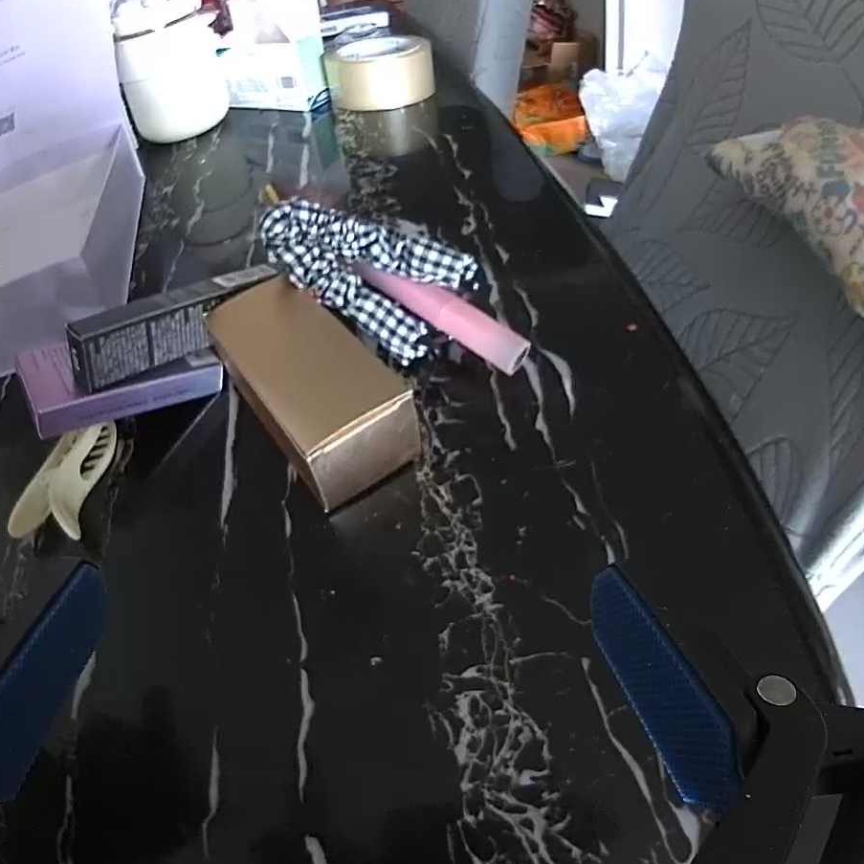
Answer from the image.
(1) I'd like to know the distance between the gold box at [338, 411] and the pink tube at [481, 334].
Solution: 3 inches
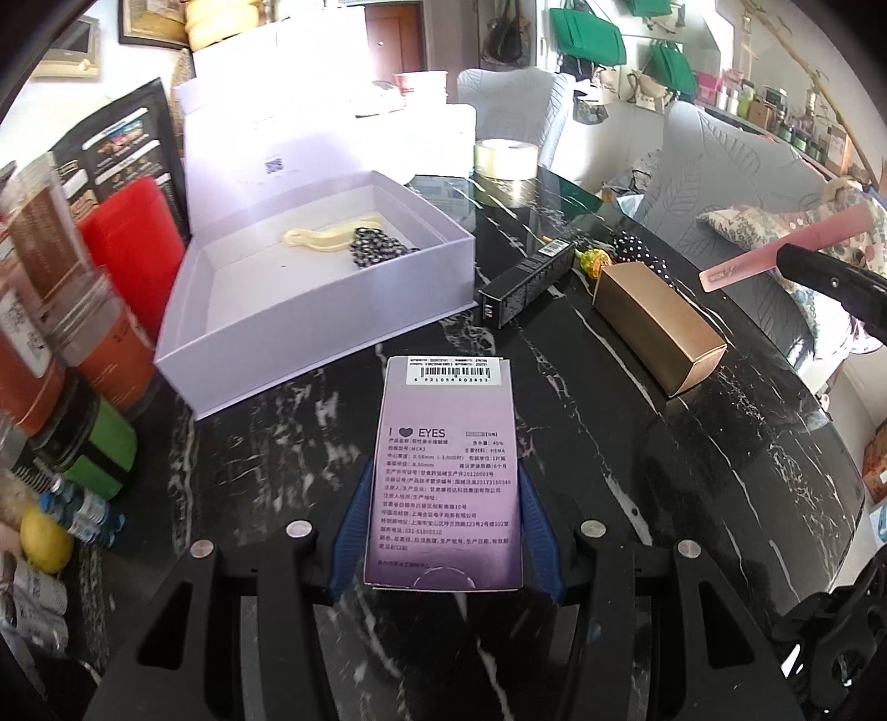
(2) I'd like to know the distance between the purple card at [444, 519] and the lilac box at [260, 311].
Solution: 6 inches
